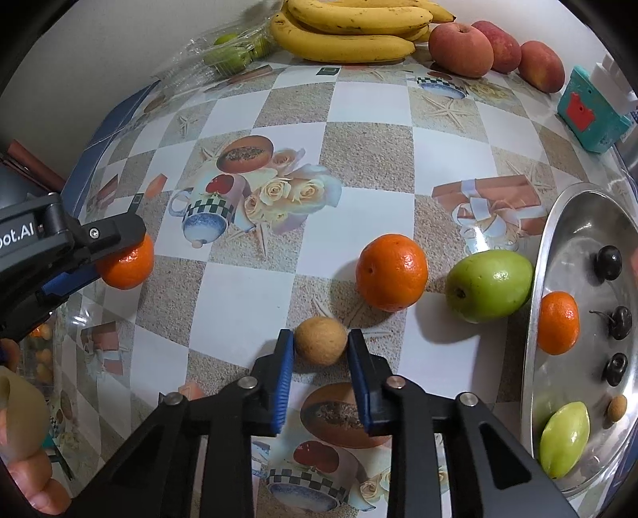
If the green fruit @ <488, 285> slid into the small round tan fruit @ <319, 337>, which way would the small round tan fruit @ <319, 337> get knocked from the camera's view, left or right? left
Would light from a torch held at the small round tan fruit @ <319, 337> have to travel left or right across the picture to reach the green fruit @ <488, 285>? right
